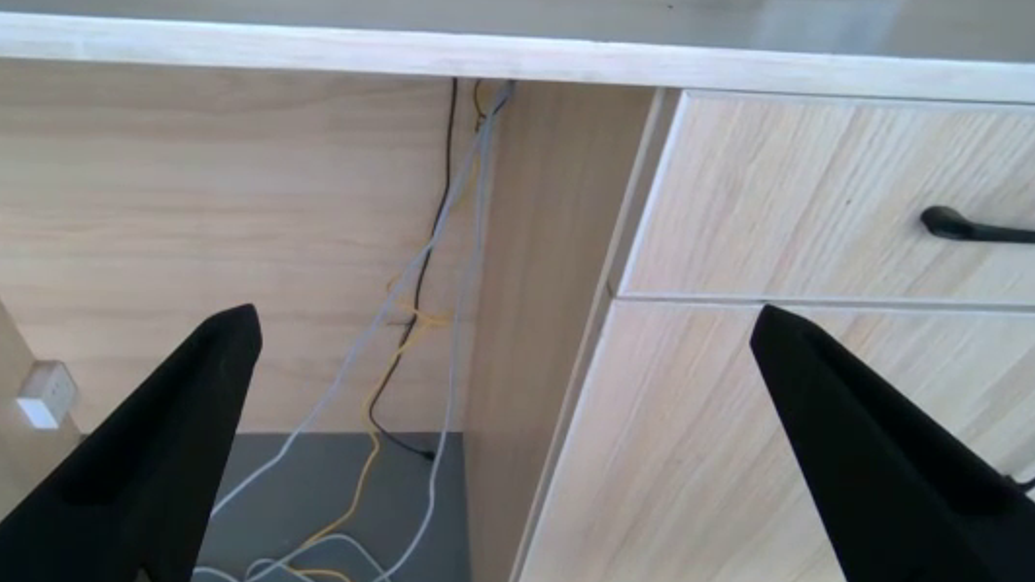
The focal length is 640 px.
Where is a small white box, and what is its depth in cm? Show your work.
Pixel: (43, 396)
Edges: (31, 427), (63, 362)
Size in the image = sqrt((63 - 31)^2 + (427 - 362)^2) = 72 px
Actual size ≈ 11.9 cm
Distance = focal length * actual size / size in the image = 640 * 11.9 / 72 = 105.8 cm
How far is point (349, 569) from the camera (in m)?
1.129
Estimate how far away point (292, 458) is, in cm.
125.0
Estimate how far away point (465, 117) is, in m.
0.814
